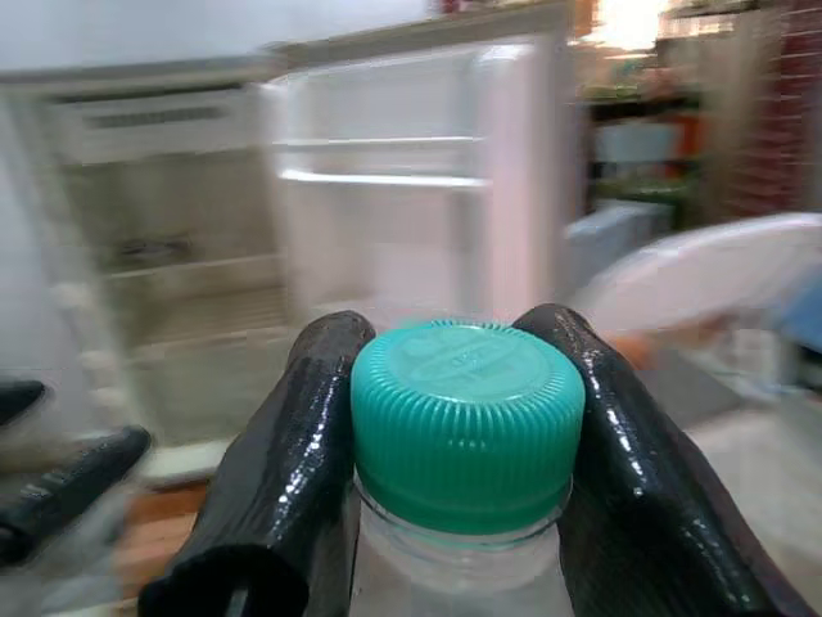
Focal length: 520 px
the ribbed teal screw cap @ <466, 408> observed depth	61 millimeters.
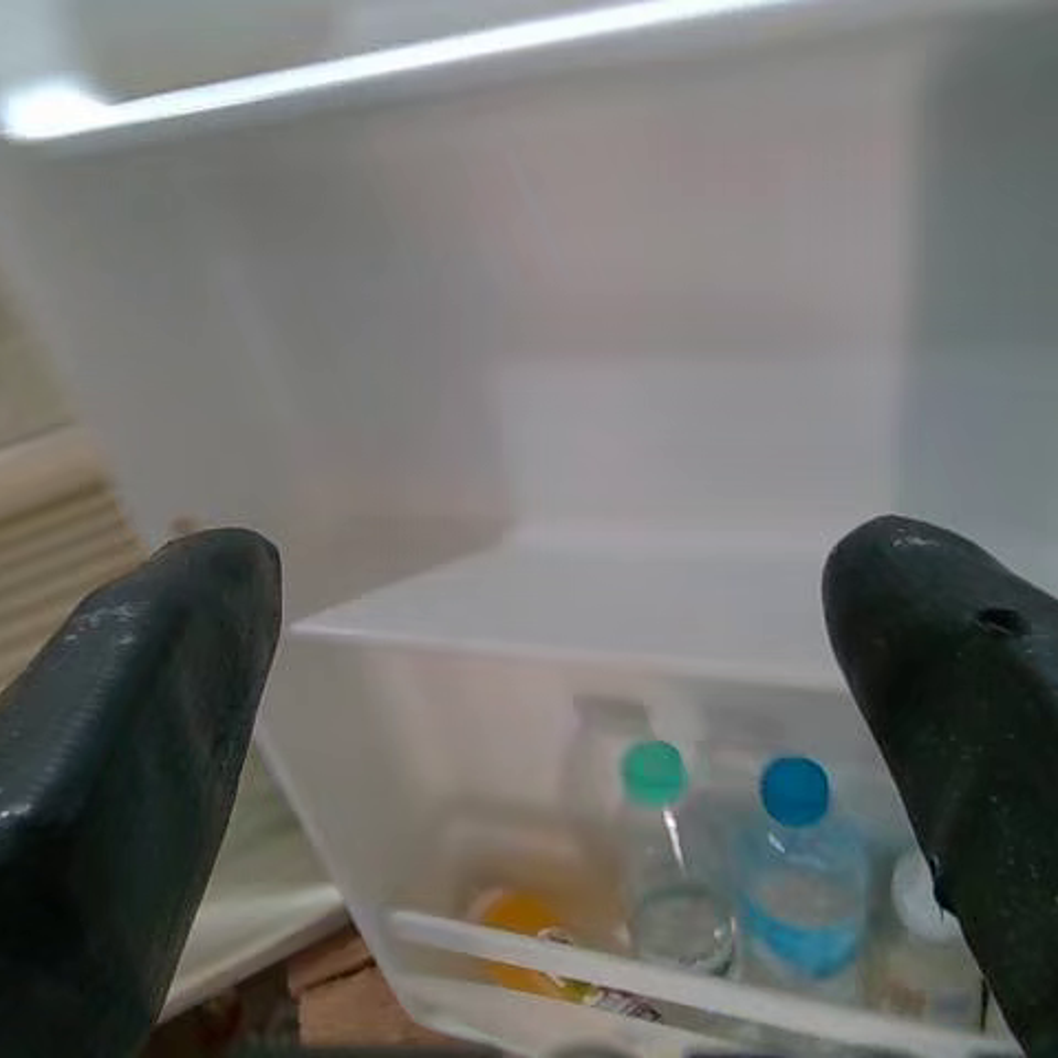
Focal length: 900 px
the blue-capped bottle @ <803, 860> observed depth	433 millimeters.
